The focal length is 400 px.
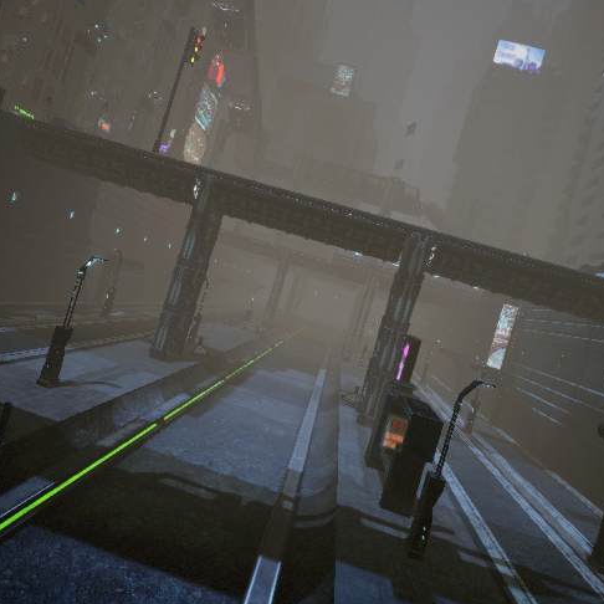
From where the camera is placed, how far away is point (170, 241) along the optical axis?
50.9 meters

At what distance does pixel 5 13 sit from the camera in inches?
1433

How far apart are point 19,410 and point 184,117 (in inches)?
1912

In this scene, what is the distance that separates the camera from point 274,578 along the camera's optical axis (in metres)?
10.3

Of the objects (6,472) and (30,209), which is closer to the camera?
(6,472)

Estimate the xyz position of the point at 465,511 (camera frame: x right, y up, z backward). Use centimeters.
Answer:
(672, -853, -1639)

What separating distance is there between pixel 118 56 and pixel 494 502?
58.1 meters

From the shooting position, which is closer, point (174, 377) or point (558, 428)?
point (174, 377)

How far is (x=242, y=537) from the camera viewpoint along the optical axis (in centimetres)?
1264

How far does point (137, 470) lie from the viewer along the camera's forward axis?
1464 centimetres

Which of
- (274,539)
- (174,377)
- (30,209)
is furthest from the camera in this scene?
(30,209)

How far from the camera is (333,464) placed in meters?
18.0

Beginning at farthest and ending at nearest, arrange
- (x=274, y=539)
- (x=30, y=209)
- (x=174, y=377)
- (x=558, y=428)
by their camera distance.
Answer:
(x=30, y=209)
(x=558, y=428)
(x=174, y=377)
(x=274, y=539)

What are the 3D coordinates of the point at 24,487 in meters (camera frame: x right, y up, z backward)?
(-7.34, -4.90, -10.97)

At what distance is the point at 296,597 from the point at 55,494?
7383mm

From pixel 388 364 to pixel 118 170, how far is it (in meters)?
21.3

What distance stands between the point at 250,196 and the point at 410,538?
19.3 meters

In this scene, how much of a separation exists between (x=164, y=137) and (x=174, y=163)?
40353 mm

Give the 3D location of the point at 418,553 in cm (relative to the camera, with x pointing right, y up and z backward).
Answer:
(348, -745, -1198)

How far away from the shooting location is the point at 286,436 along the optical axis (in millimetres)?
21858

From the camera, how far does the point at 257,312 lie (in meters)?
79.2

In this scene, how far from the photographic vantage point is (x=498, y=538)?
48.9ft

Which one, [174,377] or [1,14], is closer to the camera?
[174,377]
